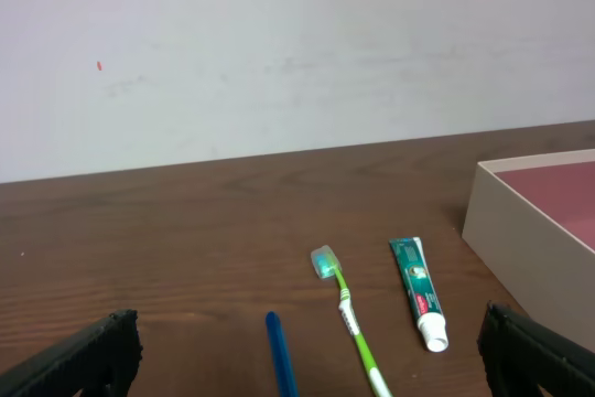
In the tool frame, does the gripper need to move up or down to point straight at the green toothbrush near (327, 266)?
down
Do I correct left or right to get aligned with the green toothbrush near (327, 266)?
right
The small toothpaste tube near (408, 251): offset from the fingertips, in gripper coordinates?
10.5 centimetres to the right; 13.2 centimetres down; 22.7 centimetres forward
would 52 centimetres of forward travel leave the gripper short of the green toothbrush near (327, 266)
nope
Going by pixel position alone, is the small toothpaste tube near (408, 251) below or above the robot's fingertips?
above
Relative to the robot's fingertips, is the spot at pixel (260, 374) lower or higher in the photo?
lower
